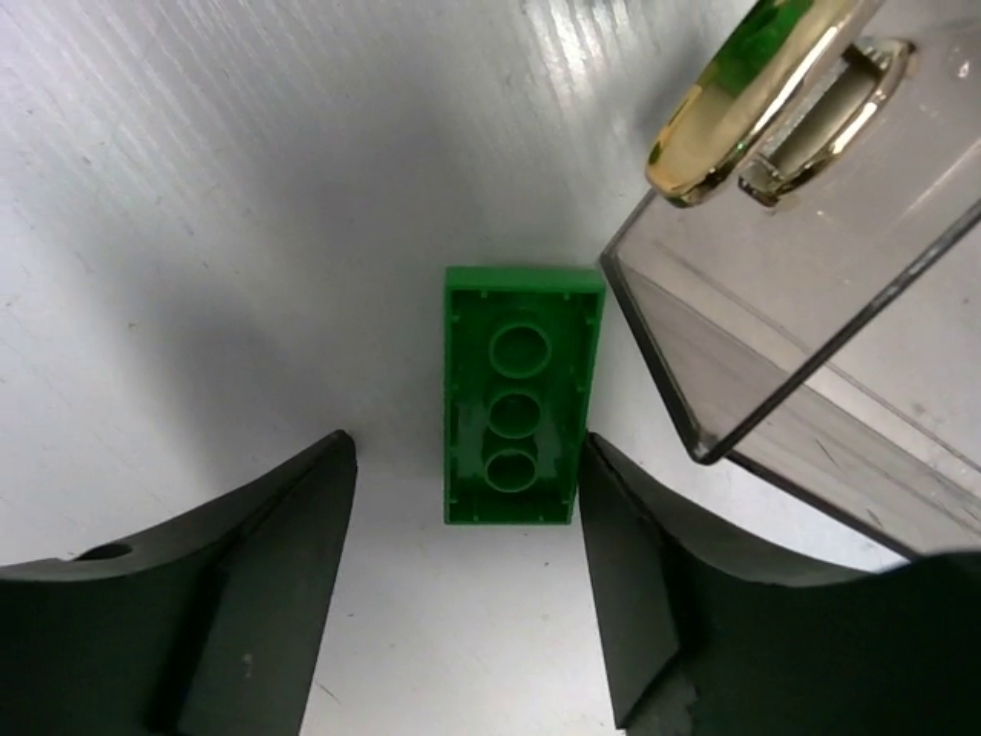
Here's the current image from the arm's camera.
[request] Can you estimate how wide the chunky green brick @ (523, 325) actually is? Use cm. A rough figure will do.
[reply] roughly 3 centimeters
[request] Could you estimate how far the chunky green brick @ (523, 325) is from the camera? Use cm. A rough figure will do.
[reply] roughly 12 centimeters
